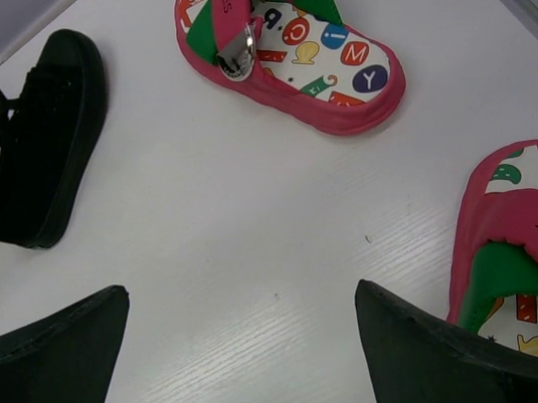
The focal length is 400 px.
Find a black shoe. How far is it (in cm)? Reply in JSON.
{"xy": [47, 138], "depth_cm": 41.2}
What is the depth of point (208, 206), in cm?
38.5
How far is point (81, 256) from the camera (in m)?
0.428
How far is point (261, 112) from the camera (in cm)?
38.4
